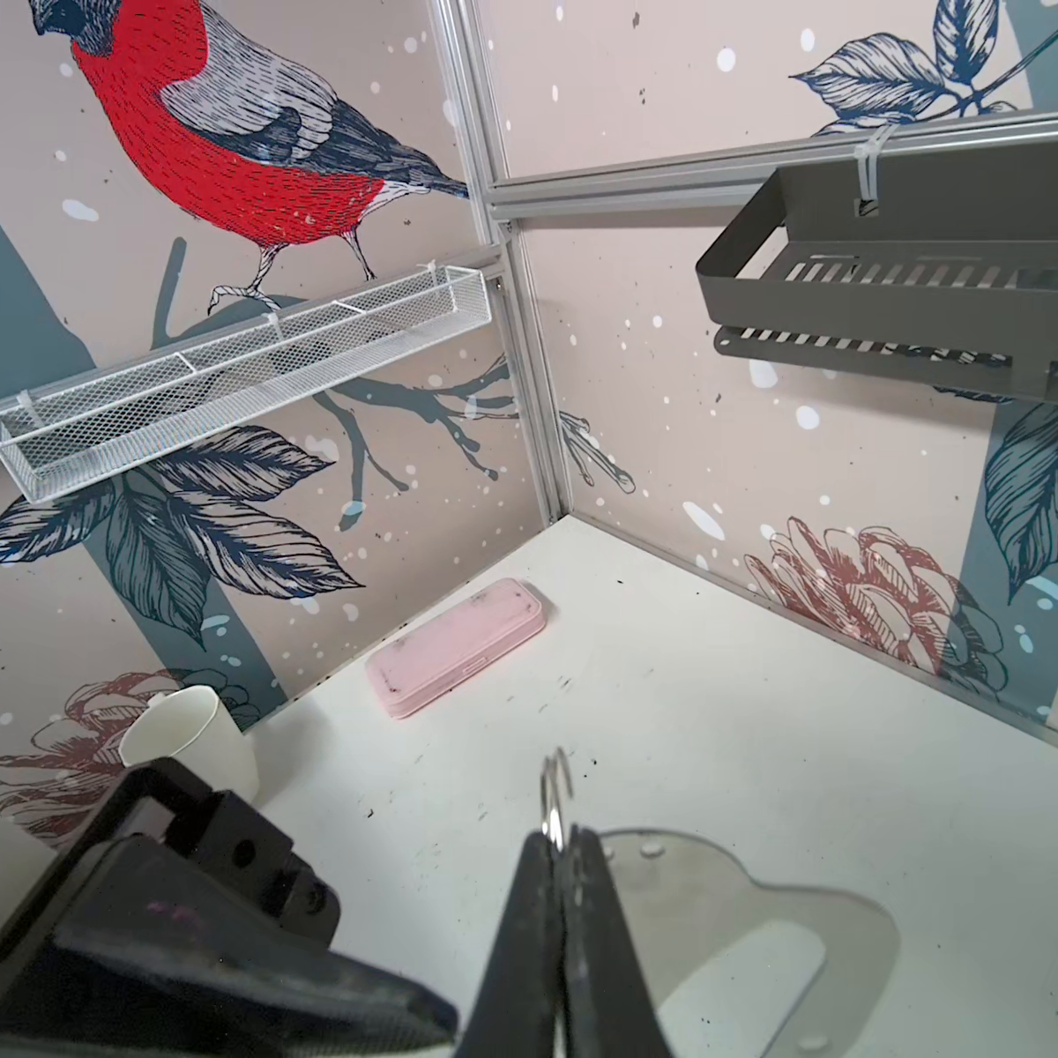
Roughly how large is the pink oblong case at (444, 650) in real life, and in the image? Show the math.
True size ≈ 20.2 cm
Edges: (376, 693), (534, 596)
Size in pixels = √((534 - 376)² + (693 - 596)²) = 185 px
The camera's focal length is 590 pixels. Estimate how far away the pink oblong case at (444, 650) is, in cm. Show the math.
Depth = focal length · true size / size in pixels = 590 · 20.2 / 185 = 64.4 cm
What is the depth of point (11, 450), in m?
0.448
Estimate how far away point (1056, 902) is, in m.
0.401
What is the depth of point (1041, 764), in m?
0.476
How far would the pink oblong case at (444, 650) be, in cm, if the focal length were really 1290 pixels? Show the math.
Depth = focal length · true size / size in pixels = 1290 · 20.2 / 185 = 140.9 cm
